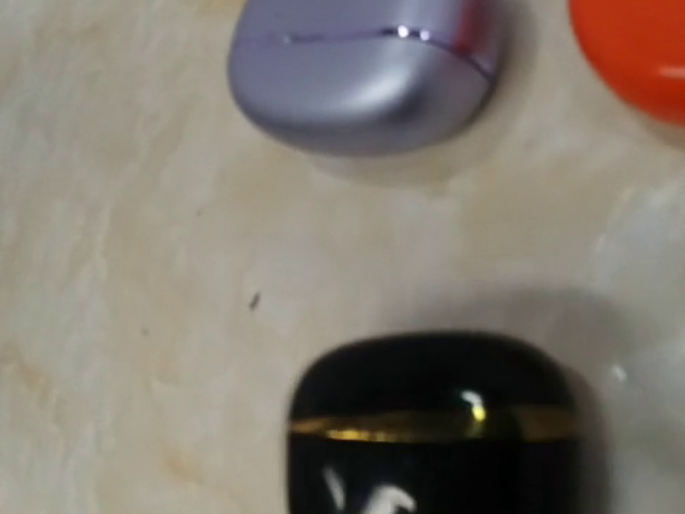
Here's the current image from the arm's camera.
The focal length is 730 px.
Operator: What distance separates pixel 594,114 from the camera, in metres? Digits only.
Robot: 0.124
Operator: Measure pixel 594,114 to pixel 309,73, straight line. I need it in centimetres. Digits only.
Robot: 5.4
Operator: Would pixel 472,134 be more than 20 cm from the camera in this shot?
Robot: No.
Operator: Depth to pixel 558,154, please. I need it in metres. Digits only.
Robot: 0.127
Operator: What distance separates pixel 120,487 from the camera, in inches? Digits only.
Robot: 7.5
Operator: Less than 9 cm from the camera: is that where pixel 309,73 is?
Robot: No.
